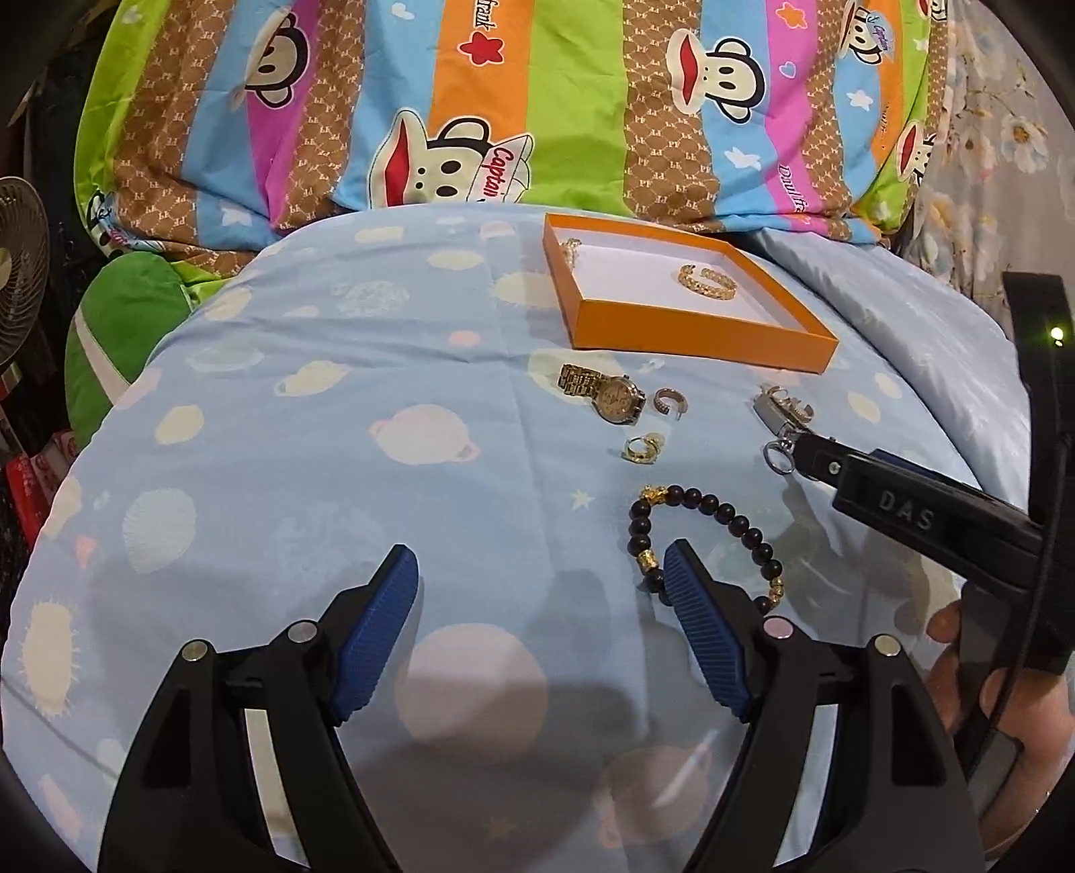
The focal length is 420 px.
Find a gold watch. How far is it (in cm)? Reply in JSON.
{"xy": [617, 398], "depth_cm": 20.2}
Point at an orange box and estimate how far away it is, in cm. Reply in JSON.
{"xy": [639, 310], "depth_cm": 22.5}
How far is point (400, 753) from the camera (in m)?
0.09
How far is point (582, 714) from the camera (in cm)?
10.6
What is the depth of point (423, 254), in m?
0.33
